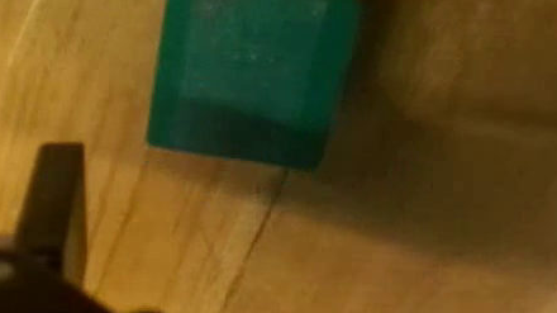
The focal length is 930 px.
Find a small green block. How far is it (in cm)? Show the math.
Pixel: (262, 1)
Edge pixels: (163, 34), (348, 63)
Size in the image = √((348 − 163)² + (63 − 34)²) = 187 px
Real size ≈ 3.4 cm
Distance = focal length × real size / size in the image = 930 × 3.4 / 187 = 16.9 cm
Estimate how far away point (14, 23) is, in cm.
21.1
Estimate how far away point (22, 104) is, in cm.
22.1
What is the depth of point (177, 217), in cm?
23.4
